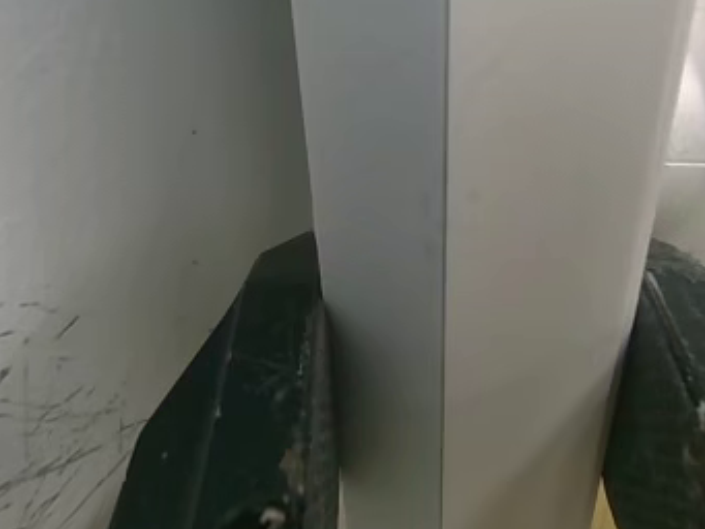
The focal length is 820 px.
the spot at pixel (321, 240) depth estimate: 2.8 in.
depth to the spot at pixel (528, 302): 2.7 in.
measured distance the spot at pixel (385, 166) to the spot at pixel (528, 302): 0.7 in.
